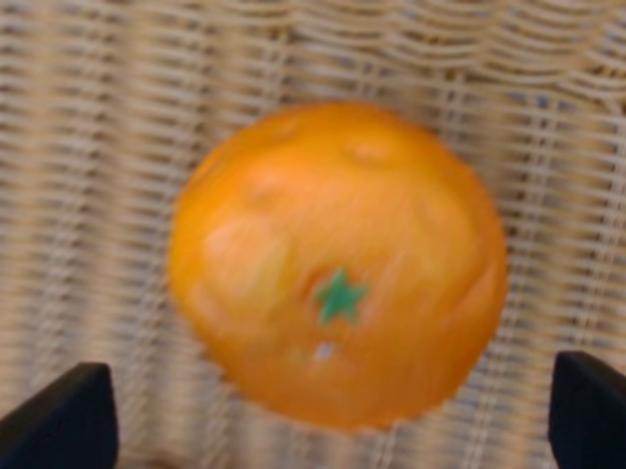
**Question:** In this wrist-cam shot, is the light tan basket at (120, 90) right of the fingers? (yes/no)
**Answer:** no

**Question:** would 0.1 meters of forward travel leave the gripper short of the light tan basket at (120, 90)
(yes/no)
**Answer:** no

